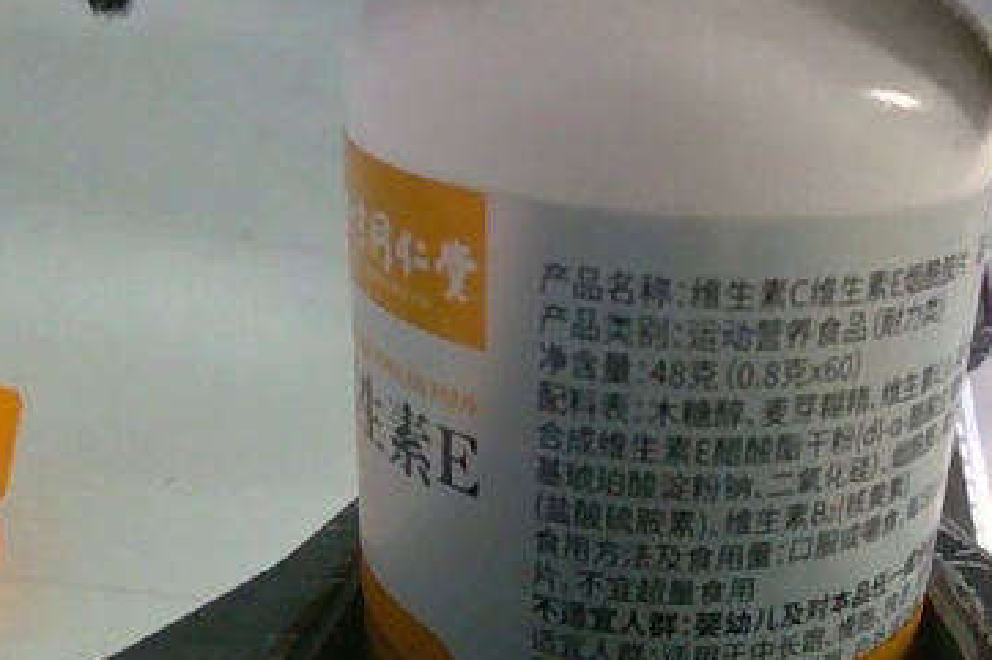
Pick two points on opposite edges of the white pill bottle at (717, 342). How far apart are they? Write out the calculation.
True size ~ 4.5 cm
Edges: (354, 342), (965, 342)
Size in the image = 965 - 354 = 611 px
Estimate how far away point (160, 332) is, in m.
0.422
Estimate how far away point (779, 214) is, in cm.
7.3
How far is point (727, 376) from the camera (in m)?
0.076
